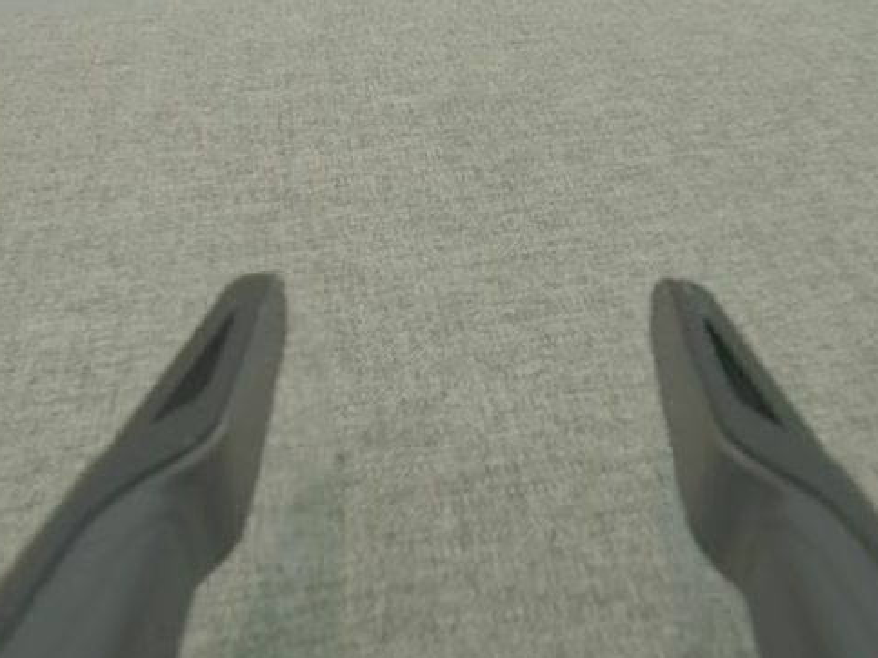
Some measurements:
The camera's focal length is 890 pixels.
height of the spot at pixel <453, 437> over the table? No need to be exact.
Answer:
Its height is 0.00 metres.
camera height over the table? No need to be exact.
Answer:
The camera is at 0.10 metres.
